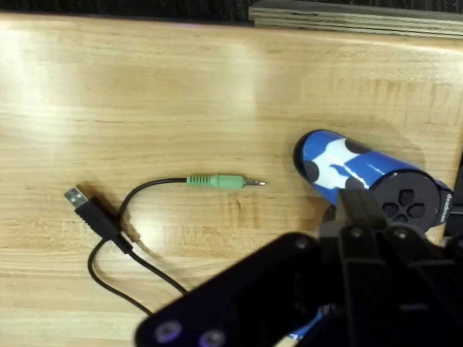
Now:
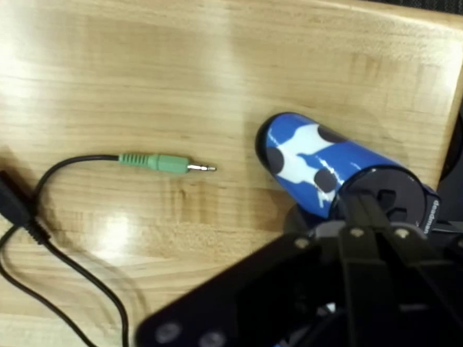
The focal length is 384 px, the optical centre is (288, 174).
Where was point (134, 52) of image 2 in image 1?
[194, 93]
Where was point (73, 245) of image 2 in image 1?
[150, 252]
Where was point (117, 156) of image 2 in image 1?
[185, 179]
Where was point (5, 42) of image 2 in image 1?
[91, 93]
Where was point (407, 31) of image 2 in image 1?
[421, 58]
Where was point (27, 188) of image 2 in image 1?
[112, 209]
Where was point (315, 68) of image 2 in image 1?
[344, 94]
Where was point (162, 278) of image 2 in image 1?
hidden
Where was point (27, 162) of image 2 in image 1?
[111, 188]
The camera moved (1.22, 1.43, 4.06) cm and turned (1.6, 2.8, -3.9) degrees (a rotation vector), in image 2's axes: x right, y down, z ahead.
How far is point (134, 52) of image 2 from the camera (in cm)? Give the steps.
Match in image 1: (194, 93)
Lens distortion: small
Corrected for the turn = (194, 93) rotated by (-1.6, -2.8, 3.9) degrees = (180, 96)
Disparity in x = 180 - 134 = 46 px
Pixels from centre = 180 - 288 = -108 px
Depth = (focal length · move right - pixels from centre · move ahead) / disparity = (384 · 1.22 - (-108) · 4.06) / 46 = (468.48 - (-438.48)) / 46 = 906.96 / 46 = 19.7 cm
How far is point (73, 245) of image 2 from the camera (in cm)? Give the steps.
Match in image 1: (150, 252)
Lens distortion: small
Corrected for the turn = (150, 252) rotated by (-1.6, -2.8, 3.9) degrees = (122, 254)
Disparity in x = 122 - 73 = 49 px
Pixels from centre = 122 - 288 = -166 px
Depth = (focal length · move right - pixels from centre · move ahead) / disparity = (384 · 1.22 - (-166) · 4.06) / 49 = (468.48 - (-673.96)) / 49 = 1142.44 / 49 = 23.3 cm
